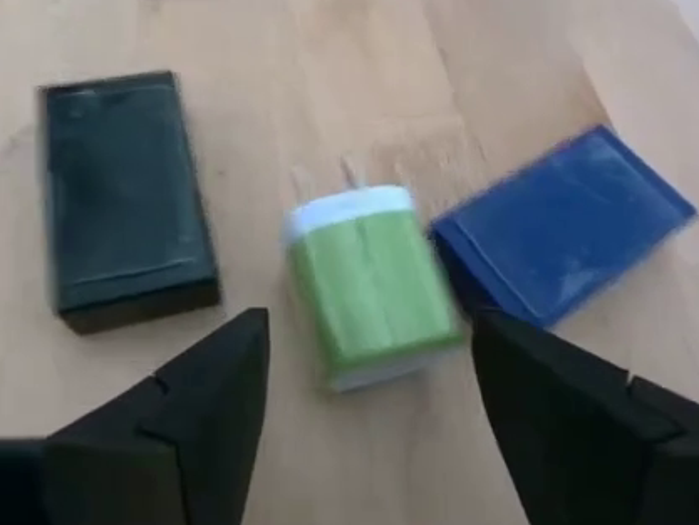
> If a robot that mixes up left and right were told to grab the one on the right in this view, which of the dark blue block @ 543,239 or the green block @ 369,275 would it grab?
The green block
> If the dark blue block @ 543,239 were slid left in the camera's view with the gripper held still, would the two get closer?
Yes
> Listing them right to left as the camera sees them, which should I name first, the green block @ 369,275 or the black block @ 134,265?
The green block
